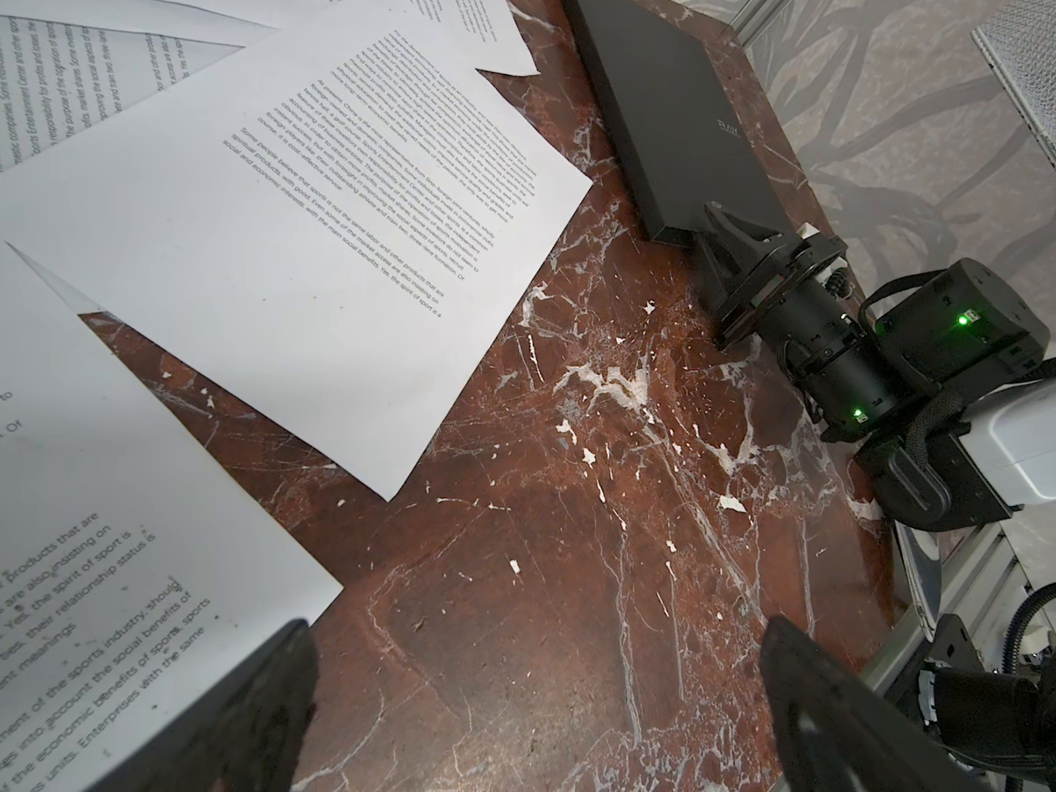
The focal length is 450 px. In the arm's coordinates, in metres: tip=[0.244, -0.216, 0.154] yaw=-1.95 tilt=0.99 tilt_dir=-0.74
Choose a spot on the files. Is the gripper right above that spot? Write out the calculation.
Files: at (284, 215)
Where the gripper would land: (384, 627)
Offset right in the picture ≈ -0.080 m
Offset up in the picture ≈ 0.190 m
Picture right, in the arm's axes = (cos(yaw), sin(yaw)) = (cos(-1.95), sin(-1.95)) = (-0.370, -0.929)
Picture up, in the arm's axes = (-sin(yaw), cos(yaw)) = (0.929, -0.370)
Move = offset right × picture right + offset up × picture up = -0.080 × (-0.370, -0.929) + 0.190 × (0.929, -0.370) = (0.206, 0.004) m
Goal = tip + move = (0.244, -0.216) + (0.206, 0.004) = (0.450, -0.212) m
Length of the move = √(0.206² + 0.004²) = 0.206 m
Lined up (within 0.02 m)? 0.206 ≥ 0.02, so no
